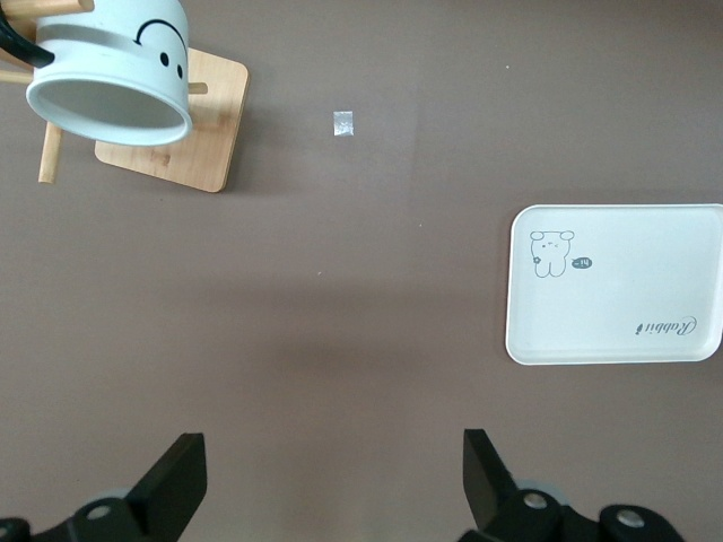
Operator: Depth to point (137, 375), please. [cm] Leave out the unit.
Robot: 59.3
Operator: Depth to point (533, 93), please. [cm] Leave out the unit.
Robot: 54.9
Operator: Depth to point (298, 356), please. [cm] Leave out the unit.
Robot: 59.6
